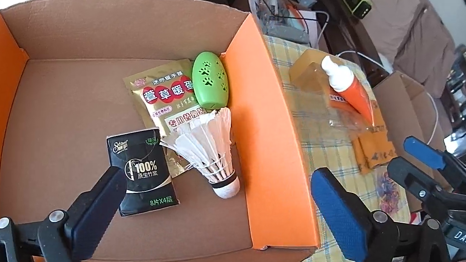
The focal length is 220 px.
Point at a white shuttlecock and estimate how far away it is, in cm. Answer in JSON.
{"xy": [216, 151], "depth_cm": 18.4}
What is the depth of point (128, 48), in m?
0.25
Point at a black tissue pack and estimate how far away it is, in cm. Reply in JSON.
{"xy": [142, 169], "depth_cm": 17.7}
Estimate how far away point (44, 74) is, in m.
0.21
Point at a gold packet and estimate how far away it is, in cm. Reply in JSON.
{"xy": [162, 97], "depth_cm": 24.1}
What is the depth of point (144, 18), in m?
0.22
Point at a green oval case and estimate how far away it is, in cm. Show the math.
Position in the image: (210, 80)
Edge pixels: (192, 83), (227, 78)
Size in the image = √((227 − 192)² + (83 − 78)²) = 35 px
Real size ≈ 4.1 cm
Distance = focal length × real size / size in the image = 220 × 4.1 / 35 = 25.8 cm
